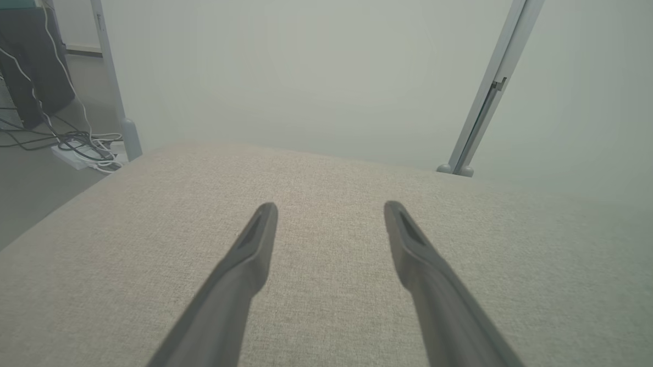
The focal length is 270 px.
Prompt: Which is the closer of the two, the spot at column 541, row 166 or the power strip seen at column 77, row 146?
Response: The spot at column 541, row 166.

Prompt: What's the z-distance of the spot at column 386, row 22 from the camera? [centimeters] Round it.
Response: ~60 centimeters.

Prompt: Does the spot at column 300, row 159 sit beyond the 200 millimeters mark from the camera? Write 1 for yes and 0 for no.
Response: 1

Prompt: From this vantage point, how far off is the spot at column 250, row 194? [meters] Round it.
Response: ~0.33 meters.

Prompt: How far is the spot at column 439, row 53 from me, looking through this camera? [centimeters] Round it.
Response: ~63 centimeters.

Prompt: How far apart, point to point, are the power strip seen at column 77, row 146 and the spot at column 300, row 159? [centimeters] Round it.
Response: ~113 centimeters.

